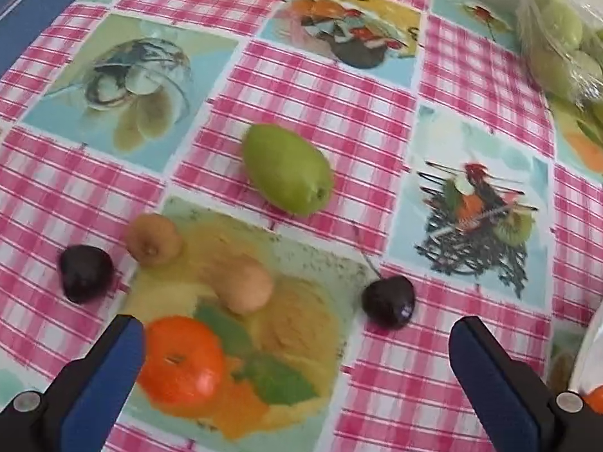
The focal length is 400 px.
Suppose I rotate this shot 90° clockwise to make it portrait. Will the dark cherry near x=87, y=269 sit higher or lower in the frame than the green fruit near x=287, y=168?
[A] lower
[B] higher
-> B
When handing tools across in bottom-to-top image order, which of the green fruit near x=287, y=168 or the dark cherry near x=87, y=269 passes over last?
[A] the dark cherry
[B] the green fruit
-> B
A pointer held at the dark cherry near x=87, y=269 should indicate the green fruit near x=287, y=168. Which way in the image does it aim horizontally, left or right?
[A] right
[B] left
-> A
